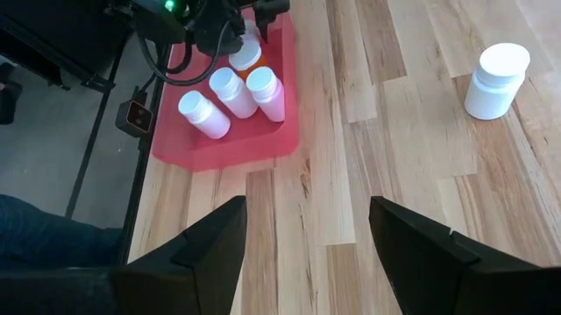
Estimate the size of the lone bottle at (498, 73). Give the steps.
True size ≈ 7.6 cm
Endpoints: (479, 118), (513, 42)
Apparent size = √((513 - 479)² + (118 - 42)²) = 83 px
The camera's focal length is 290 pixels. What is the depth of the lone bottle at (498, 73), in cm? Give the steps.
Distance from the camera = focal length × true size / apparent size = 290 × 7.6 / 83 = 26.6 cm
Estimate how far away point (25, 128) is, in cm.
243.2
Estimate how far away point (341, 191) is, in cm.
32.2
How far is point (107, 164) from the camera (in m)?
1.83
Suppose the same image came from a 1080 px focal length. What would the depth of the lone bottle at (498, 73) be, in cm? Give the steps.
Distance from the camera = focal length × true size / apparent size = 1080 × 7.6 / 83 = 98.9 cm
